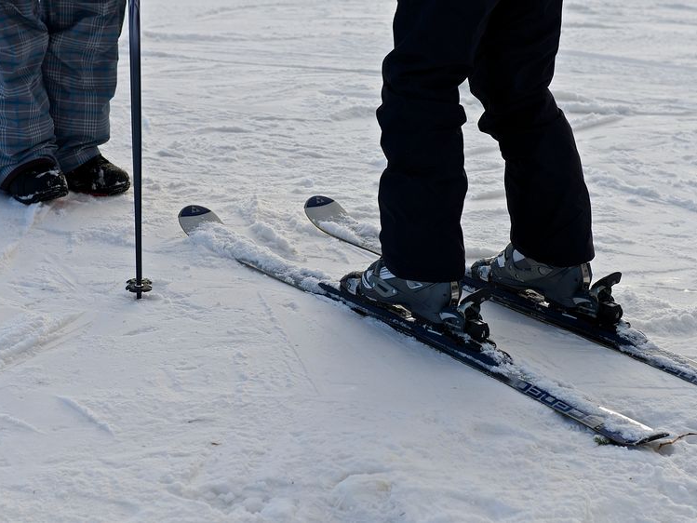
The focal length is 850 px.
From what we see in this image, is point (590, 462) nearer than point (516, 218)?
Yes

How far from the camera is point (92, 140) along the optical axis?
10.5 feet

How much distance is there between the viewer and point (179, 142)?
376cm

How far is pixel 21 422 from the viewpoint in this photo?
171 cm

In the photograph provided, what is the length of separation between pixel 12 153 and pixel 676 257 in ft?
7.40

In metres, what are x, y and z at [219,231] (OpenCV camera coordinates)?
(-0.41, -0.10, 2.74)

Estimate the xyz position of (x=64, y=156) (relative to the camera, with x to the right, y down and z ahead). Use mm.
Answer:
(-1046, -386, 3167)

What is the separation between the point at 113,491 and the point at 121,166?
2207mm

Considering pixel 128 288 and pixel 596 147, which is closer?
pixel 128 288

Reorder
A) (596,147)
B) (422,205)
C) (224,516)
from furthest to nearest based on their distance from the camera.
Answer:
(596,147)
(422,205)
(224,516)

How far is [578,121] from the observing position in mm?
4342

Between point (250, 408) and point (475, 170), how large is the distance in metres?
2.09

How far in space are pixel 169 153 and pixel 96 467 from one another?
2233 mm

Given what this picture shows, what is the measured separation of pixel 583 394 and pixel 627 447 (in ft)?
0.76

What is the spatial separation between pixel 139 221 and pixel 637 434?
136cm

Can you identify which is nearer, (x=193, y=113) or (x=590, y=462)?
(x=590, y=462)

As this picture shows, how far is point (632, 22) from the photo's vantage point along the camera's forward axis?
284 inches

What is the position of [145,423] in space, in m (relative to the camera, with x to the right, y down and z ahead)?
(-0.41, 0.33, 1.72)

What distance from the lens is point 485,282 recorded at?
2.38 meters

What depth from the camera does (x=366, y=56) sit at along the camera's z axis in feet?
18.6

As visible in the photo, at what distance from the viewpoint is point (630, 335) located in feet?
6.85

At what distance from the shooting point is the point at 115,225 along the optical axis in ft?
9.24

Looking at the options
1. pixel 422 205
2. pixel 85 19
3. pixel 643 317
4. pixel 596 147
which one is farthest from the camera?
pixel 596 147
